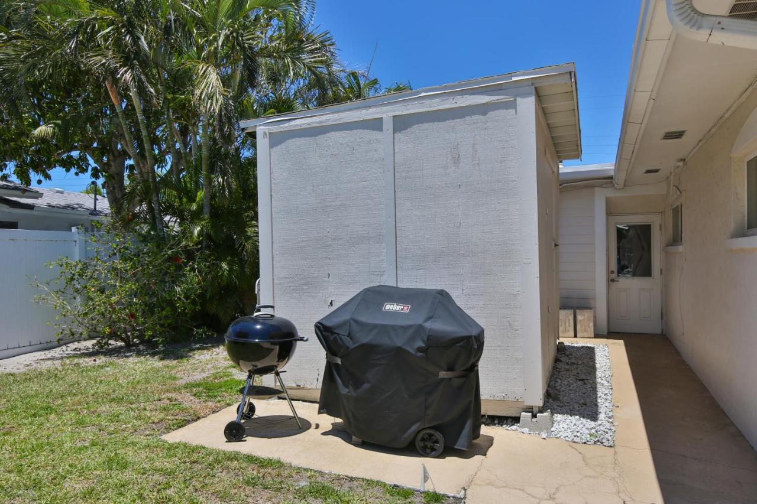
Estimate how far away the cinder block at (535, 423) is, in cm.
437.1
